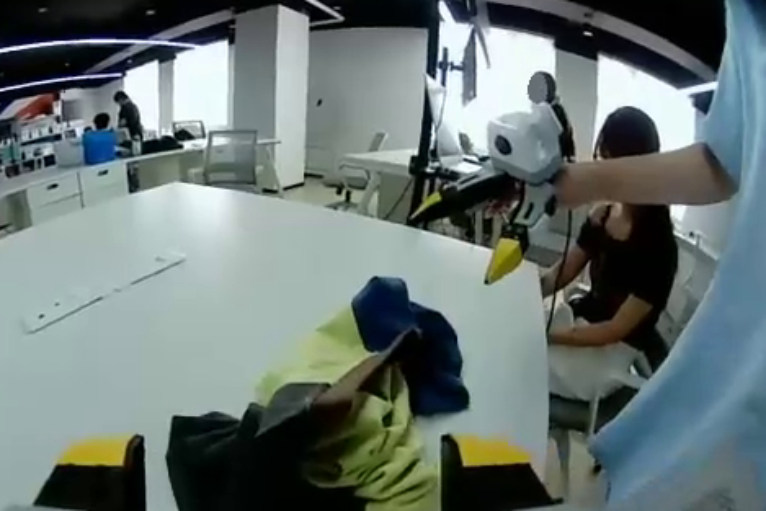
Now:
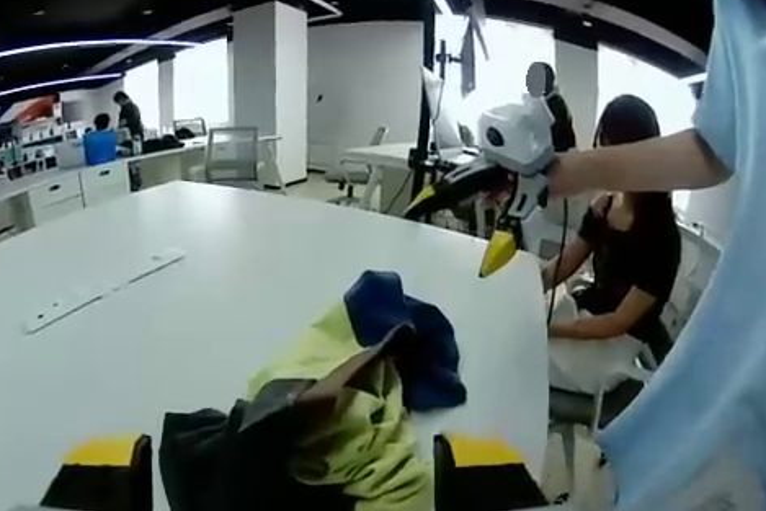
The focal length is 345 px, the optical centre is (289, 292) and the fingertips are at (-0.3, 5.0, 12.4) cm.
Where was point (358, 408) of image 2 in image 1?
[370, 412]
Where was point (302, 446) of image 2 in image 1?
[315, 450]
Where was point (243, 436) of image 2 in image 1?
[260, 440]
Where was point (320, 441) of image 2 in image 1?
[333, 445]
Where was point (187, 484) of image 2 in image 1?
[197, 487]
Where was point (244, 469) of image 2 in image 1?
[258, 472]
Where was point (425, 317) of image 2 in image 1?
[429, 323]
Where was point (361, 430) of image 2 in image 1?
[373, 433]
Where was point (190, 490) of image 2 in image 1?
[202, 494]
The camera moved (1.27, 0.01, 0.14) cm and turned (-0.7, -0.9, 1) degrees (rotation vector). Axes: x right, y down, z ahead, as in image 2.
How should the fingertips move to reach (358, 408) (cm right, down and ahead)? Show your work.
Match in image 1: (370, 412)
Lens distortion: too large to triangulate
Depth by eye ≈ 20.6 cm
Right of the camera ≈ 4.3 cm
Down from the camera ≈ 7.3 cm
From the fingertips = (right, down, depth) - fingertips = (4.3, 7.3, 20.6) - (-0.3, 5.0, 12.4) = (4.6, 2.3, 8.2) cm
Is that point where the fingertips would close? no
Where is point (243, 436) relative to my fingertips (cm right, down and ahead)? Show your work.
Match in image 1: (260, 440)
Lens distortion: small
With the camera's turn undone = (260, 440) rotated by (0.7, 0.9, -1) degrees = (268, 435)
Disparity in x = 268 - 243 = 25 px
Pixels from centre = 268 - 289 = -21 px
Depth = (focal length · move right - pixels from centre · move ahead) / disparity = (345 · 1.27 - (-21) · 0.14) / 25 = (438.15 - (-2.94)) / 25 = 441.09 / 25 = 17.6 cm
Right of the camera ≈ -2.5 cm
Down from the camera ≈ 7.9 cm
From the fingertips = (right, down, depth) - fingertips = (-2.5, 7.9, 17.6) - (-0.3, 5.0, 12.4) = (-2.2, 2.9, 5.2) cm
Is that point where the fingertips would close? no
